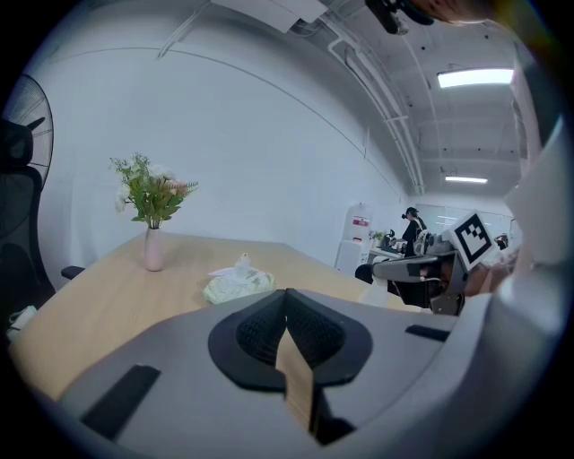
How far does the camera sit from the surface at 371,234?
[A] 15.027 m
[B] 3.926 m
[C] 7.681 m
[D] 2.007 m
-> [D] 2.007 m
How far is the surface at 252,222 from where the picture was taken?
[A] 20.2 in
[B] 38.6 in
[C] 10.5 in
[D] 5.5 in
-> [B] 38.6 in
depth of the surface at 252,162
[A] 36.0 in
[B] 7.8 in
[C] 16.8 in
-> [A] 36.0 in
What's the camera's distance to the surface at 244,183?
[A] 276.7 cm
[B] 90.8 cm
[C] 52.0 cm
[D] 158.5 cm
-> [B] 90.8 cm
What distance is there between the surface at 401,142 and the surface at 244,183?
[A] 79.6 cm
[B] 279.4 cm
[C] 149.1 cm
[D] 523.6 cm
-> [B] 279.4 cm
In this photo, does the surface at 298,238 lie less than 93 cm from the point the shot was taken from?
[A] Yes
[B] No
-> [B] No
